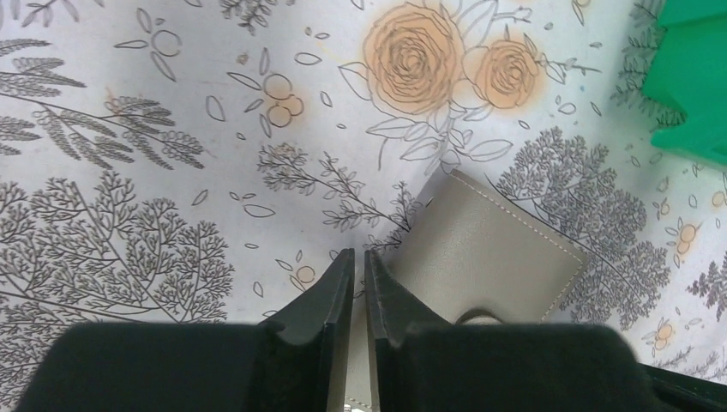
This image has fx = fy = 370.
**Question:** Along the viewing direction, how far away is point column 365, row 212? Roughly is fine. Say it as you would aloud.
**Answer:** fifteen centimetres

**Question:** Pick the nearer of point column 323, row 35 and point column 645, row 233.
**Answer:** point column 323, row 35

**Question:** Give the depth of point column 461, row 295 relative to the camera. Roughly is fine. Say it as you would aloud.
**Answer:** fifteen centimetres

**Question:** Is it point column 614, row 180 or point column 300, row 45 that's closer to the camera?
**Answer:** point column 300, row 45

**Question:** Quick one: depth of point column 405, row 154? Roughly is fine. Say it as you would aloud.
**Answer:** fifteen centimetres

